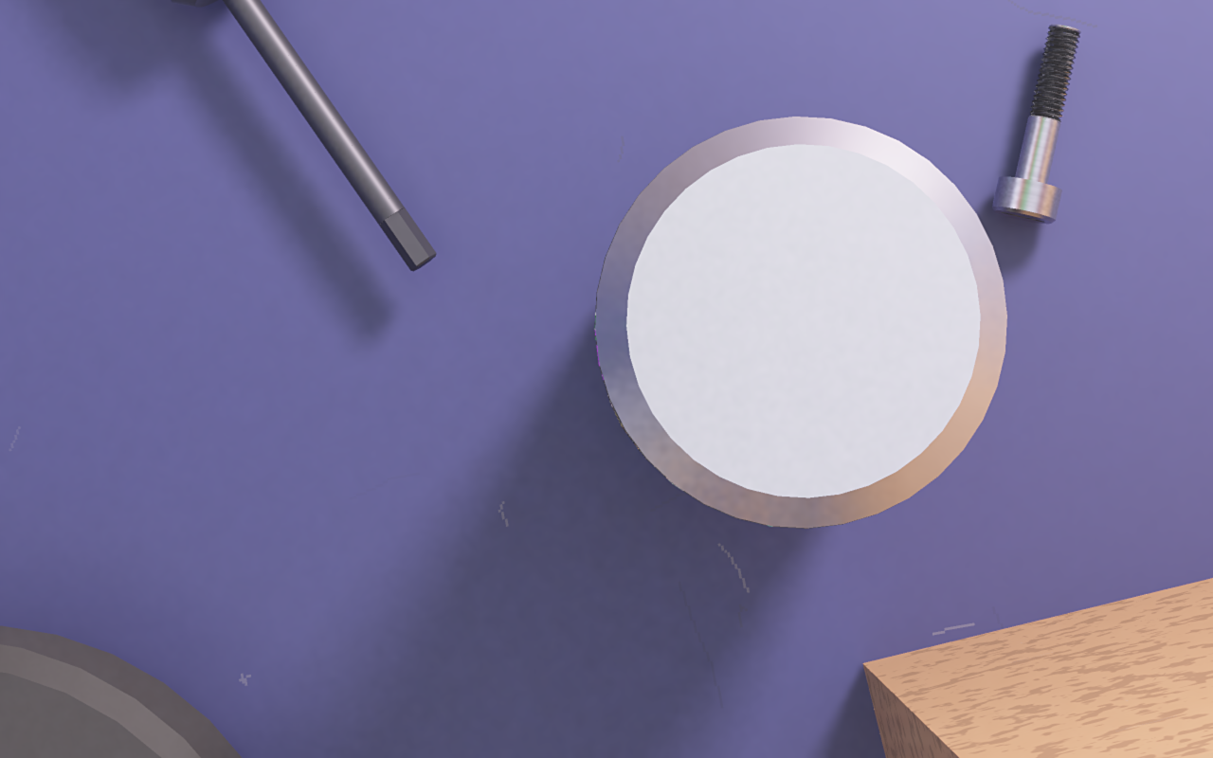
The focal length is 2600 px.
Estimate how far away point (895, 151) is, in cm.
33.4
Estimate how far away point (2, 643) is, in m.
0.435
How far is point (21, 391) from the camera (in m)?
0.465
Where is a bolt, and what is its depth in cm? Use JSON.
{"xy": [1041, 135], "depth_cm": 45.7}
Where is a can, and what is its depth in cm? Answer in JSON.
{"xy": [801, 322], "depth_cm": 33.1}
